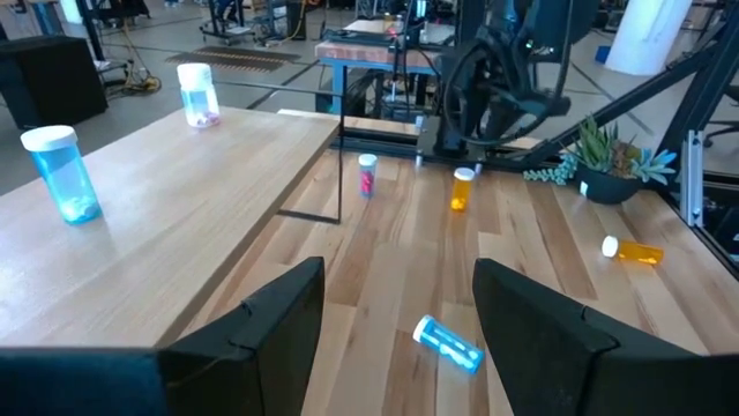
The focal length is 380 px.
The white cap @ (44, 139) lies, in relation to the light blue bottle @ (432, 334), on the left side of it in the image.
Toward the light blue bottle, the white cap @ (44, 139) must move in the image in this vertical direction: down.
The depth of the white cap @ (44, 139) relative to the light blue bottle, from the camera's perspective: closer.
